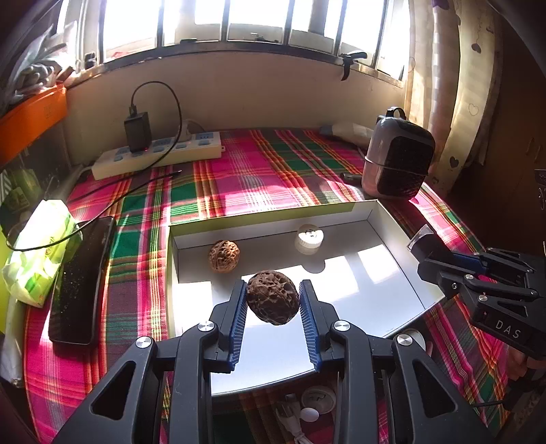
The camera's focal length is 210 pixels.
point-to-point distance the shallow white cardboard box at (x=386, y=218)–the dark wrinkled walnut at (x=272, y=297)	0.19 m
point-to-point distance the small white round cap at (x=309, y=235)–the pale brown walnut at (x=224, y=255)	0.09 m
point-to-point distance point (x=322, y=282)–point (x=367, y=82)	0.57 m
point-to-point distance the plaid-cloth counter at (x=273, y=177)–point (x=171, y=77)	0.32 m
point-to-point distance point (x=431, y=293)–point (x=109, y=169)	0.50 m
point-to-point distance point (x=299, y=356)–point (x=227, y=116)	0.47 m
